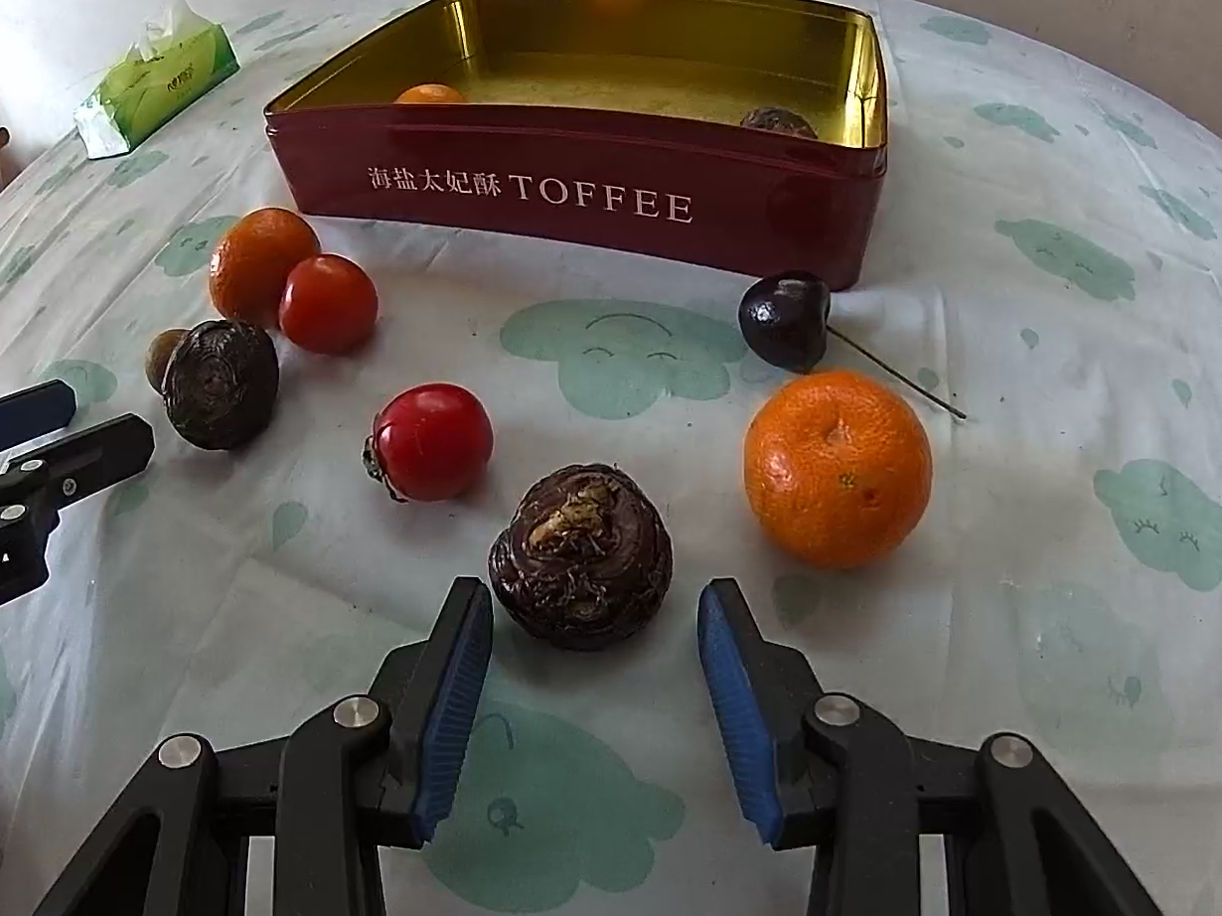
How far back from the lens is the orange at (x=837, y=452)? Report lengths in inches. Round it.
The depth is 4 inches.
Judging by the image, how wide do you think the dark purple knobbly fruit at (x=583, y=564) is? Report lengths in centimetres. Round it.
It's about 4 centimetres across.
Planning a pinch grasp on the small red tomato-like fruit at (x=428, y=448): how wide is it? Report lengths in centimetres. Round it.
Roughly 3 centimetres.
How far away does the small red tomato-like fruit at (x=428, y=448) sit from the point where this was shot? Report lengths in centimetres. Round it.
I'd say 13 centimetres.
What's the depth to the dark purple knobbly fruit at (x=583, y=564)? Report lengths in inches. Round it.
I'd say 4 inches.
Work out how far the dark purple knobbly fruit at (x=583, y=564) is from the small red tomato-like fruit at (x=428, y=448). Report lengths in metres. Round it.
Roughly 0.05 metres in a straight line.
